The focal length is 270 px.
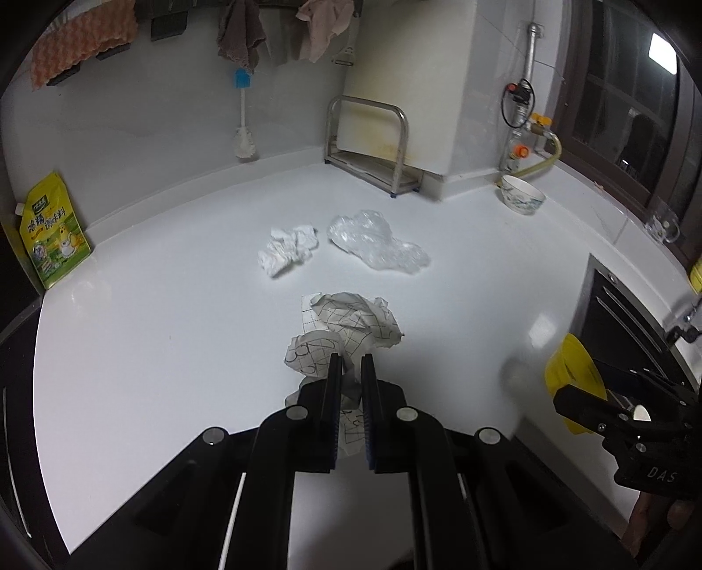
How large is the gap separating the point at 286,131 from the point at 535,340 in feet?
1.846

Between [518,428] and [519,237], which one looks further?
[519,237]

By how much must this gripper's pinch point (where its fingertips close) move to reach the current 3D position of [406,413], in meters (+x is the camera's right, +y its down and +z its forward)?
(0.017, 0.002, -0.054)

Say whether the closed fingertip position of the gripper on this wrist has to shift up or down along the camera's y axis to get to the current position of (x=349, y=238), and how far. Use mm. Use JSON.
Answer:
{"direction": "up", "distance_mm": 102}

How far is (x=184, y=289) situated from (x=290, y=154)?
0.376 meters

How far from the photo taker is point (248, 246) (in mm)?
335

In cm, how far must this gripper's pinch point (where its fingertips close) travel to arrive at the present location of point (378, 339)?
1.9

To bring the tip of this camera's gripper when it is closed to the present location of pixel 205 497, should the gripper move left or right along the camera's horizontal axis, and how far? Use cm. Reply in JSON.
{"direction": "left", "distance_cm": 3.3}

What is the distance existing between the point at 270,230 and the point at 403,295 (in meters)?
0.208

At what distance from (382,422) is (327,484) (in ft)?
0.436

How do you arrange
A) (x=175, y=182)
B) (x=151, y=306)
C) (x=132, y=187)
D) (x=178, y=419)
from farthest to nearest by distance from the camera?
(x=175, y=182) > (x=132, y=187) > (x=151, y=306) > (x=178, y=419)

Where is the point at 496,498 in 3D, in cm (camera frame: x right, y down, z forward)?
(3.3, 4.7, 4.2)

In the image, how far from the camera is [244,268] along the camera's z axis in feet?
0.999

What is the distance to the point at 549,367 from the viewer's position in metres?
0.130

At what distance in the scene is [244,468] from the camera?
0.064 m

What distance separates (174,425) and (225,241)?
0.251m

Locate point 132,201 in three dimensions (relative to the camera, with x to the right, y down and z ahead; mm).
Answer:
(-387, -165, 337)

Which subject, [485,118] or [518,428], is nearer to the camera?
[518,428]

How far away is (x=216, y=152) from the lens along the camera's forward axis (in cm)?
40.1

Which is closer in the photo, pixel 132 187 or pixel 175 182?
pixel 132 187

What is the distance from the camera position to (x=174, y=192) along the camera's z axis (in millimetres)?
387

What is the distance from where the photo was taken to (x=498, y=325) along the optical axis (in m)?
0.279

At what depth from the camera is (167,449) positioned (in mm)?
154

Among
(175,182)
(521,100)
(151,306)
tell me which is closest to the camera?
(151,306)

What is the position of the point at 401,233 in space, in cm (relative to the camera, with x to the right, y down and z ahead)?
(7.4, -9.1, 38.7)

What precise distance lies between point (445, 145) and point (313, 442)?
42.5 centimetres

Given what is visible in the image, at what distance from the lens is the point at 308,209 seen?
41.1 centimetres
